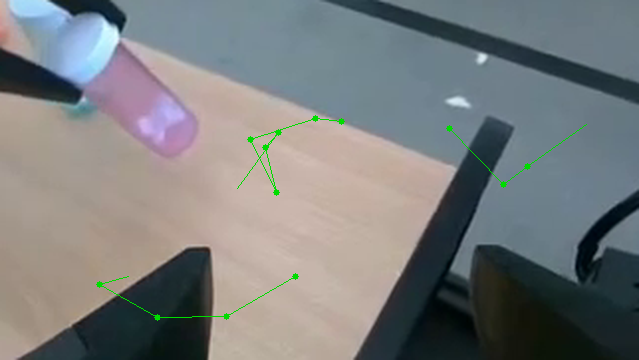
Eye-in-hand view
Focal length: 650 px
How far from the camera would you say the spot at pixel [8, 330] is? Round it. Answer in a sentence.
I'd estimate 24 cm.
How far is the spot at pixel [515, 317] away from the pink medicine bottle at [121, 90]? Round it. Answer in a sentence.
It comes to 17 cm.
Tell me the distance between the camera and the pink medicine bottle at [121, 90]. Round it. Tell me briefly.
Around 22 cm.
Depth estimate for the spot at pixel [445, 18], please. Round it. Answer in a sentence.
It's about 181 cm away.
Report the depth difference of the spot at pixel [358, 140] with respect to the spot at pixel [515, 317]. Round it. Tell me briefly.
By about 20 cm.
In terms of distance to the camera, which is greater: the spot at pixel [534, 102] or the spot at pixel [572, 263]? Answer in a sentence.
The spot at pixel [534, 102] is more distant.
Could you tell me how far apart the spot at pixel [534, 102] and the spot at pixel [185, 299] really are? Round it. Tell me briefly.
About 164 cm apart.
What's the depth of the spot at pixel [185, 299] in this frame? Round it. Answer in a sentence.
It's roughly 8 cm from the lens.
